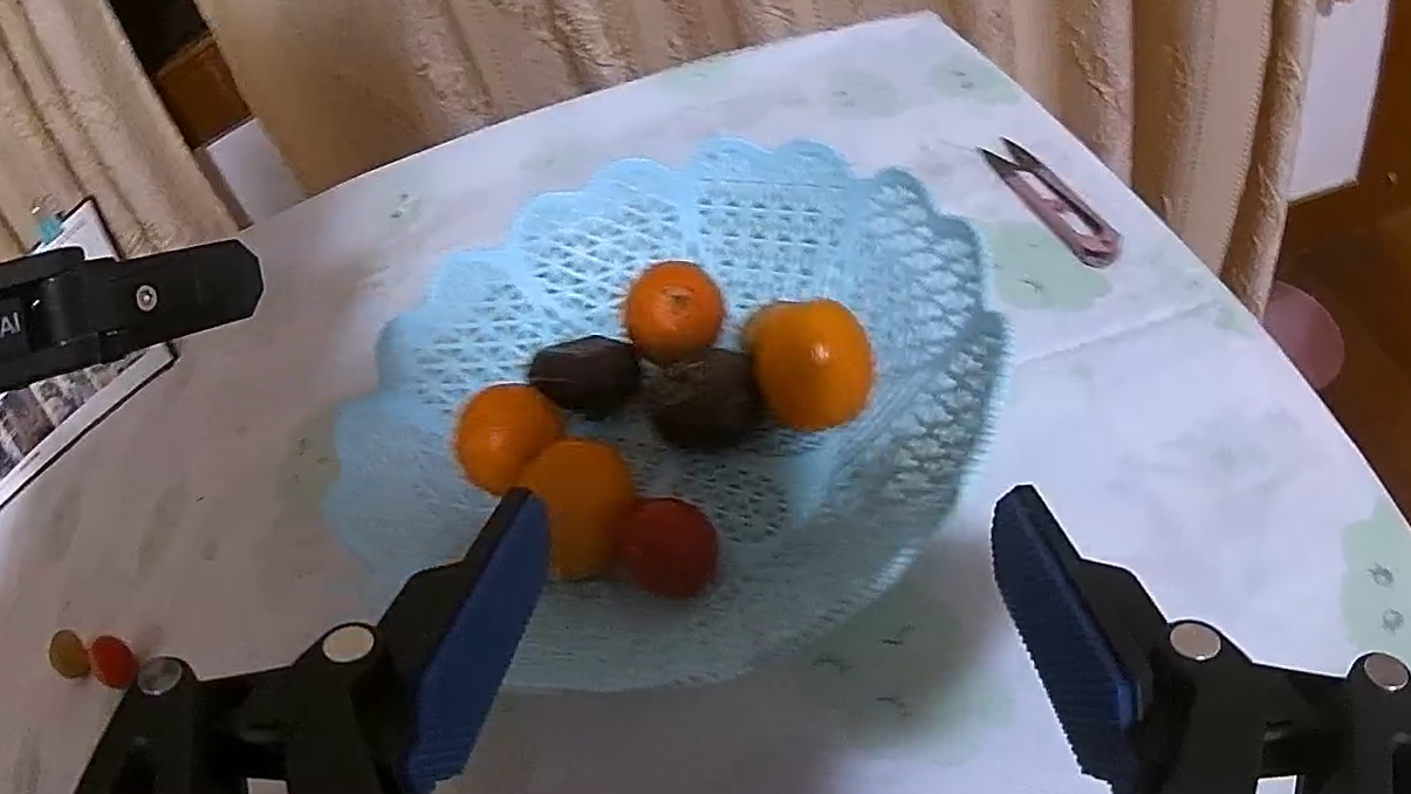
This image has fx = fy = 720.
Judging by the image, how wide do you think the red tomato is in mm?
28 mm.

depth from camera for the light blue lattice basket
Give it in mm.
269 mm.

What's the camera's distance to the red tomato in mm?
192 mm.

